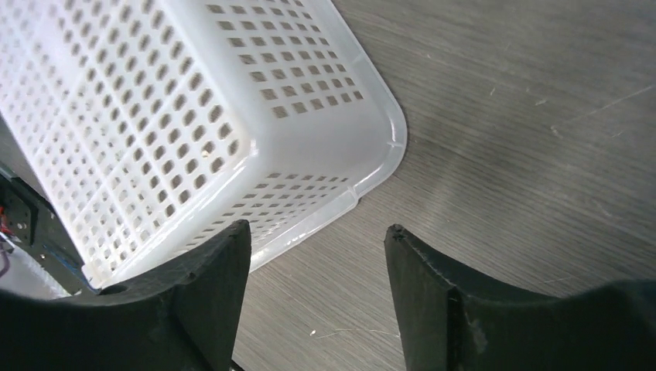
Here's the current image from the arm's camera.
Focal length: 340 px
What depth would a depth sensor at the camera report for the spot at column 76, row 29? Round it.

roughly 19 cm

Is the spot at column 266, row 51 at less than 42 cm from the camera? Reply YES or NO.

YES

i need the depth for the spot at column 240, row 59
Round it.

roughly 16 cm

